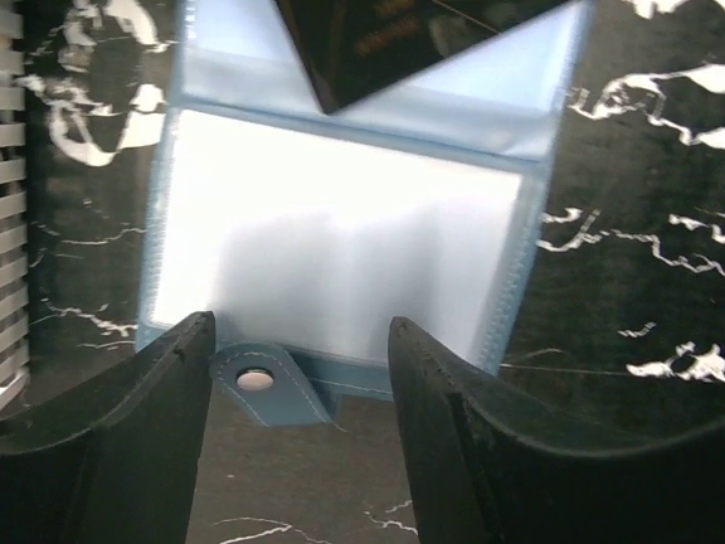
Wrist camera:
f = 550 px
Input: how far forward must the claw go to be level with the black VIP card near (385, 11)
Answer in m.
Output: I'd say 0.052 metres.
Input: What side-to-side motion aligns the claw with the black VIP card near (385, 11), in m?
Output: About 0.022 metres right.
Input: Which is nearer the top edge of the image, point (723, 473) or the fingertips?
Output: The fingertips are nearer the top of the image than point (723, 473).
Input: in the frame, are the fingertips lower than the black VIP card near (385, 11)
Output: Yes.
